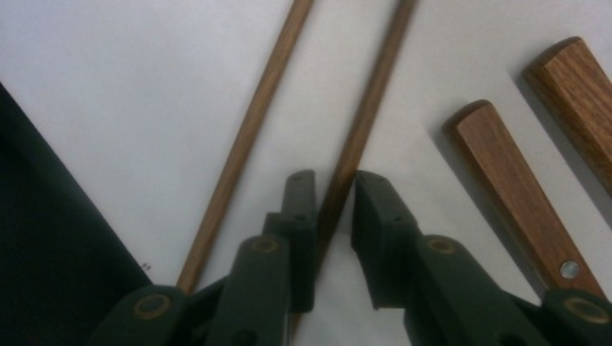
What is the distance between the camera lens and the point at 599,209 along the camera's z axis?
4.31 inches

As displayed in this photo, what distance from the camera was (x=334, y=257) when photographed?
11.3cm

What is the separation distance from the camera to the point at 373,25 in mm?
104

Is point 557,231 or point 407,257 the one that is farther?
point 557,231

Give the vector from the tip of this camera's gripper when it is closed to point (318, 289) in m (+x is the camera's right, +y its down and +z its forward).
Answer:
(-0.004, 0.036, 0.002)

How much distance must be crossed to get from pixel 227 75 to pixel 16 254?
0.102m

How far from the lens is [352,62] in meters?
0.105

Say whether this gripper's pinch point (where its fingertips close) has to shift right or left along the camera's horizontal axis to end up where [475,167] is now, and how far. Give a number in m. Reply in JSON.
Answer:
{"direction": "right", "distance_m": 0.046}

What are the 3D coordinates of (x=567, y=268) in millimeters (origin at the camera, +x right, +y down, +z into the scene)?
(86, 31, 102)

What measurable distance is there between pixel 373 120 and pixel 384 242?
50mm

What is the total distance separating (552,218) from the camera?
10.0cm

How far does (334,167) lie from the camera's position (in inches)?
4.31

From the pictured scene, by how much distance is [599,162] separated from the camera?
0.100 m

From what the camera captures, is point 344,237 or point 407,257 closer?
point 407,257

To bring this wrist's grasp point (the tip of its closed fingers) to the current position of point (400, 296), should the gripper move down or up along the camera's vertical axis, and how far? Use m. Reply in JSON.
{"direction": "down", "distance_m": 0.023}

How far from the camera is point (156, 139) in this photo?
0.109m

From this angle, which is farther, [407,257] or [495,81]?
[495,81]

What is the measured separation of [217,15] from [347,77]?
0.048m

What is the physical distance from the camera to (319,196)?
0.110 metres

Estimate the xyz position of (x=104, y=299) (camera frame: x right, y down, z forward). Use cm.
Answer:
(-7.4, 4.7, 11.5)

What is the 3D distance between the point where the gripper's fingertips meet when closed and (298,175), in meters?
0.014

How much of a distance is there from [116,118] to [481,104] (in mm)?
121

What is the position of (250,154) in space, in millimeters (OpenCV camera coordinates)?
(-19, -6, 109)

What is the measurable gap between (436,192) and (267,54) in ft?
0.247
